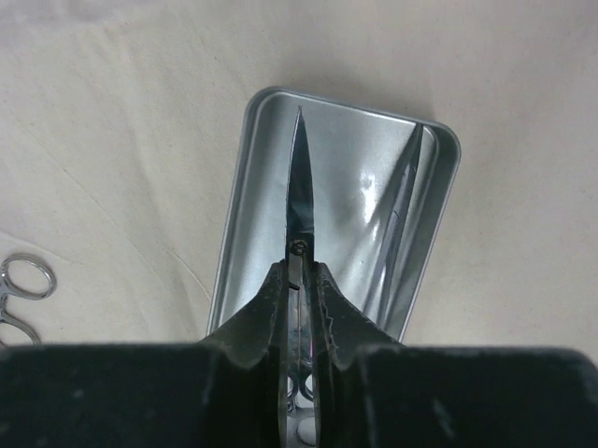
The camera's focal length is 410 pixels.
[request] In this picture, how far from the camera is pixel (x=253, y=75)? Give it in centimetres. Roughly is fine.
[reply] 18 cm
[request] Report the depth value at pixel (x=387, y=174). Give it in centimetres. Roughly is fine.
[reply] 19 cm
[request] Depth to pixel (x=410, y=226), please. Give it in centimetres. Roughly is fine.
[reply] 19 cm
[request] Quick one: depth of pixel (x=378, y=236)? Give it in centimetres. Roughly is fine.
[reply] 19 cm
[request] Tell me the distance between the camera and pixel (x=153, y=62). Give it in centimetres. Roughly is fine.
[reply] 18 cm
